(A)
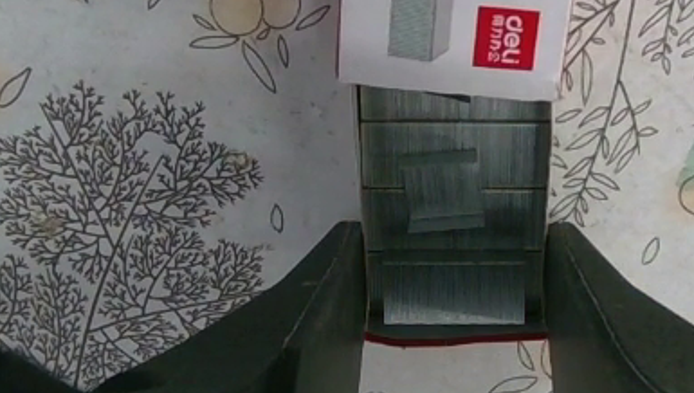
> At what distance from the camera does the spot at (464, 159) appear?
5.3 inches.
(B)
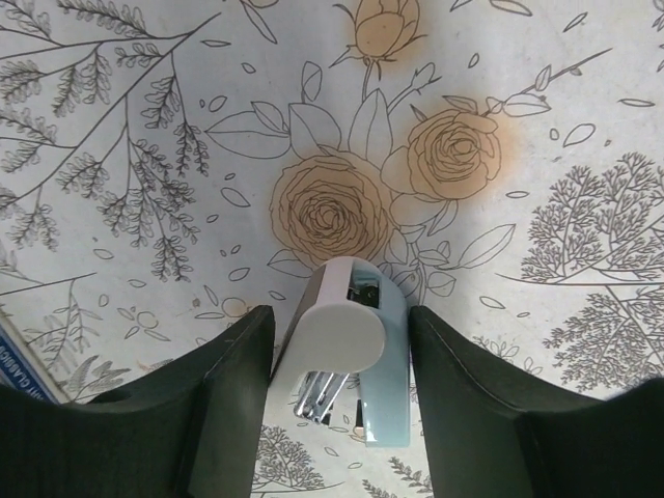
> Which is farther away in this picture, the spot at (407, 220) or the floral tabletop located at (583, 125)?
The spot at (407, 220).
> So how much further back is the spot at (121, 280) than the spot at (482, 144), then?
1.7 inches.
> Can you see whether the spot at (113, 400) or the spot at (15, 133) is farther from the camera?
The spot at (15, 133).
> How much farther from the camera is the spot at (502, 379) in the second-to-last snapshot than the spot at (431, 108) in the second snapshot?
1.6 inches.
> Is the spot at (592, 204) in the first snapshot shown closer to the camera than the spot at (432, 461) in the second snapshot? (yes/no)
No.
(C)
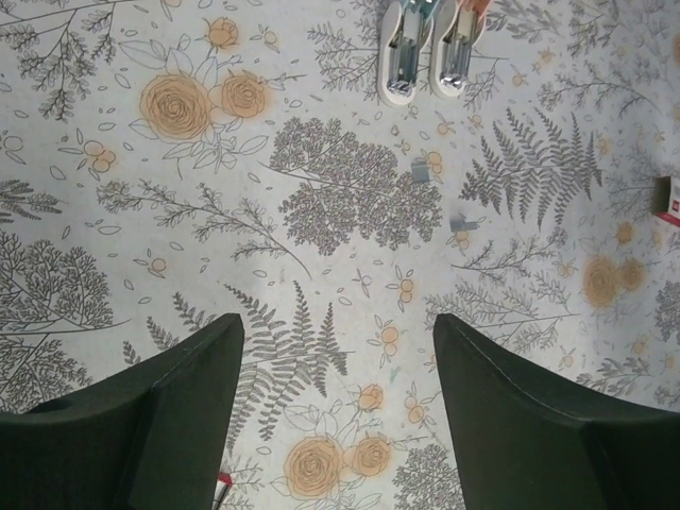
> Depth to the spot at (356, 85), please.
12.4 inches.
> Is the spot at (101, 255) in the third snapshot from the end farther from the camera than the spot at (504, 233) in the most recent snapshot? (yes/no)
No.
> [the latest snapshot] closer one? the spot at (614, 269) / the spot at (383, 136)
The spot at (383, 136).
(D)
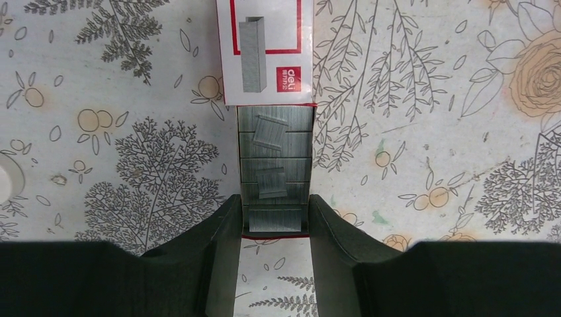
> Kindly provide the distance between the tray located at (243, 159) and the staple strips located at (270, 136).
0.6 inches.
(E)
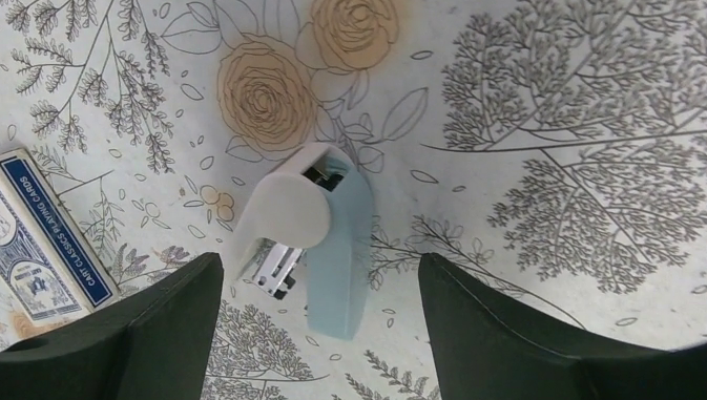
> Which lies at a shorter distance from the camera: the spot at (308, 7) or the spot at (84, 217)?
The spot at (308, 7).
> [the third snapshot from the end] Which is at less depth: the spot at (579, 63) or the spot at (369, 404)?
The spot at (369, 404).
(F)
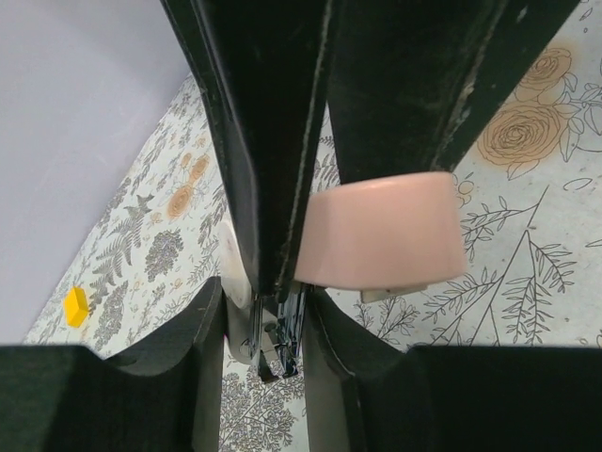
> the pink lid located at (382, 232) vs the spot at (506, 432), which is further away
The pink lid located at (382, 232).
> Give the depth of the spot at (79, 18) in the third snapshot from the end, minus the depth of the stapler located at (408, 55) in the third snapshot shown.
-7.5 inches.
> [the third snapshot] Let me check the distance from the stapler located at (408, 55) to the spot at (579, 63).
7.4 inches.
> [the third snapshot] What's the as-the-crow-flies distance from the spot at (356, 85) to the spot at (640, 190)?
11.7 inches.
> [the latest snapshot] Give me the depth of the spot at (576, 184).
7.6 inches.
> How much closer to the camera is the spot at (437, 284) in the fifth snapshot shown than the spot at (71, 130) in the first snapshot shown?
1.1 inches.
